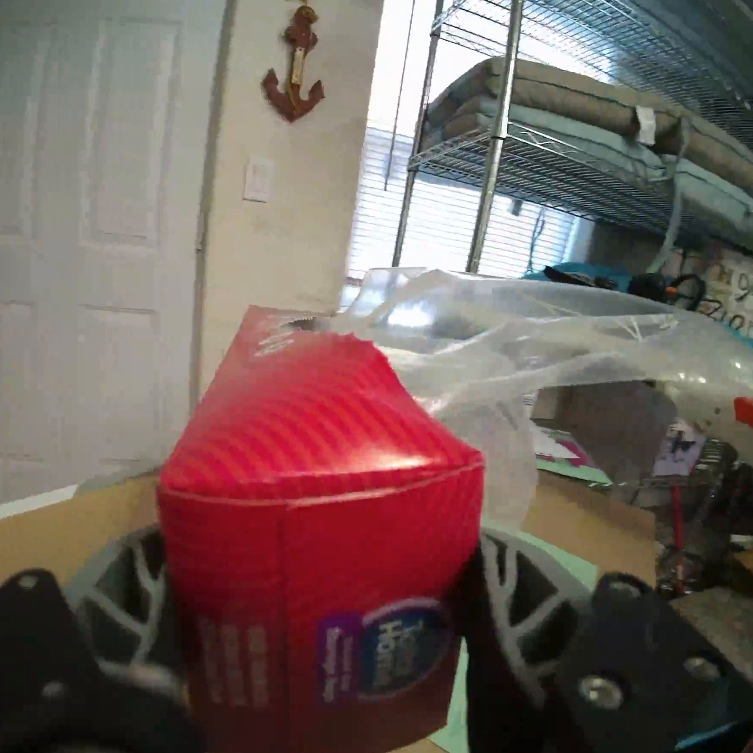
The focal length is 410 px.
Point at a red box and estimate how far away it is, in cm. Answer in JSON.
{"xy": [321, 504], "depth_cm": 7.3}
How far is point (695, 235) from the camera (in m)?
1.119
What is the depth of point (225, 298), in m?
1.224
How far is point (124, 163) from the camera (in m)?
1.047
